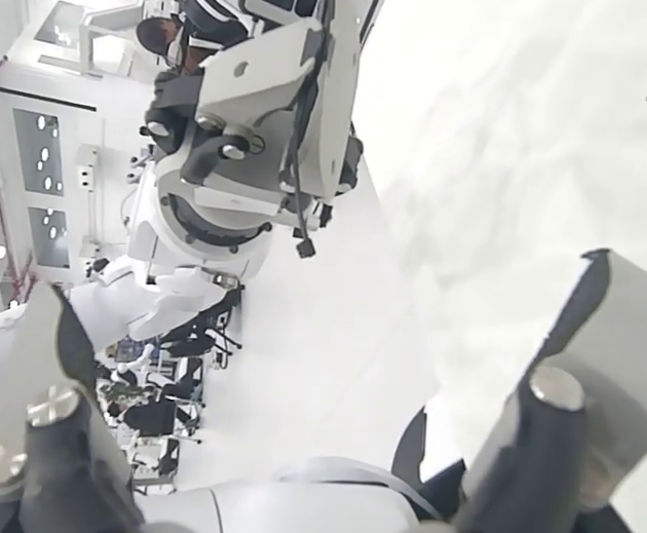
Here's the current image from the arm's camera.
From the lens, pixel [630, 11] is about 0.211 metres away.
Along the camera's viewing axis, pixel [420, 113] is 0.373 metres out.
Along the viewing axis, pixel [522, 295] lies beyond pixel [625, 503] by 0.064 metres.
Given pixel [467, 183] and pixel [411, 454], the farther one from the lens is pixel [411, 454].
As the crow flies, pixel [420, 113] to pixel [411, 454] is 0.741 metres.
